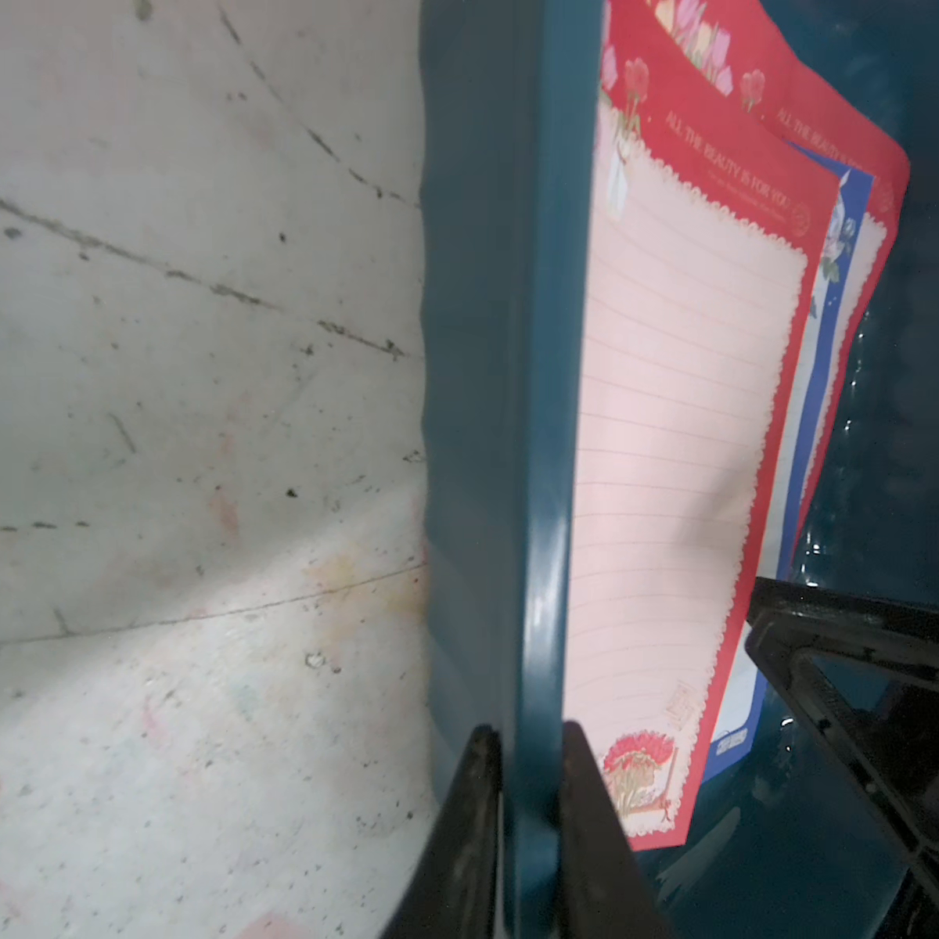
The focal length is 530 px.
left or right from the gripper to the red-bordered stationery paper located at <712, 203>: right
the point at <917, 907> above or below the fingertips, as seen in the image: below
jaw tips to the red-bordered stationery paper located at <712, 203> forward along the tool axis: 10 cm
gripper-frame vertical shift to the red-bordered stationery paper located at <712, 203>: 8 cm up
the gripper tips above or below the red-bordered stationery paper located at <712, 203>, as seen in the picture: below
